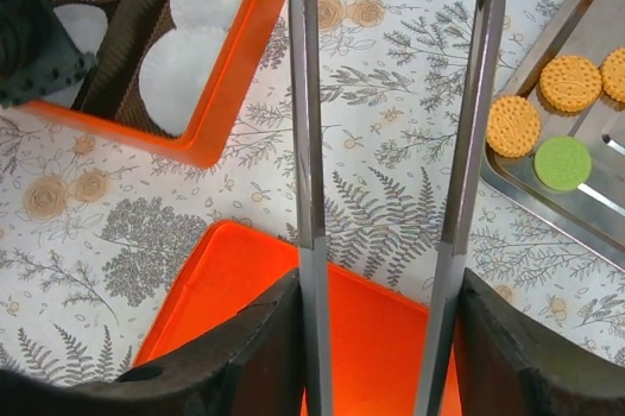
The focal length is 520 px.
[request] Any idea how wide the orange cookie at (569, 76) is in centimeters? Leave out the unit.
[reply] 4.8
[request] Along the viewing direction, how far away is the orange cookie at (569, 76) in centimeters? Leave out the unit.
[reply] 41.8
